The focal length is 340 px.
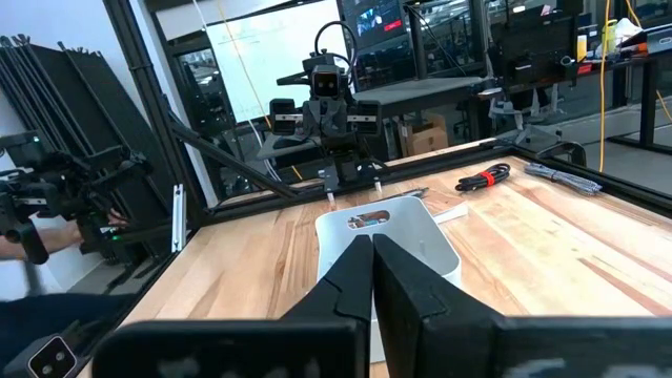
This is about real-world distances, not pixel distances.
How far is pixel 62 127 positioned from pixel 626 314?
303.1 centimetres

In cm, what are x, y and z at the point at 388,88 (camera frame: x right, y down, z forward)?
(22.7, -43.1, 147.0)

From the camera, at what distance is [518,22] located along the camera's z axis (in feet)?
6.858

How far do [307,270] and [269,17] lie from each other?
289.5 centimetres

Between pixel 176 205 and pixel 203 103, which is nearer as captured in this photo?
pixel 176 205

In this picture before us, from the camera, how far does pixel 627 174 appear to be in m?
2.372

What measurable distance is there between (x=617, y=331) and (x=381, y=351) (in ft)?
0.971

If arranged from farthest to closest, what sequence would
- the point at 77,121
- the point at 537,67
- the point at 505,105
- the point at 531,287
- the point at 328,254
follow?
the point at 505,105 → the point at 77,121 → the point at 537,67 → the point at 328,254 → the point at 531,287

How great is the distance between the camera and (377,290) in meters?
0.090

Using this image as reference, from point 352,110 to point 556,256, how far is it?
0.376 m

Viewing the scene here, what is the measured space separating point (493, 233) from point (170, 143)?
0.634 meters

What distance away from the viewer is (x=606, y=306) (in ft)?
1.020

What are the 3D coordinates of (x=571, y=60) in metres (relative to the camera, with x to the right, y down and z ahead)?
(1.474, -0.806, 2.101)

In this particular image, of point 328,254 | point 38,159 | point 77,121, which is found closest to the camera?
point 328,254

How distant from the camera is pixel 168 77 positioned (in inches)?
129.97

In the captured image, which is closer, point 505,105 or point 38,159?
point 38,159

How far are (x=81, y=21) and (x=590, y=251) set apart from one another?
3.404 m

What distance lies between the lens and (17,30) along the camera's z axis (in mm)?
2425

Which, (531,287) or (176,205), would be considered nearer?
(531,287)

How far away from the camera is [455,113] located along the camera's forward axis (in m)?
3.416

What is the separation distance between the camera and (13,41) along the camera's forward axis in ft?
7.389

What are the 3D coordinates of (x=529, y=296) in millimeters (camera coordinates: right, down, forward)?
(198, 110, 345)

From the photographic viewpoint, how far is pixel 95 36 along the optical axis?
2670 mm
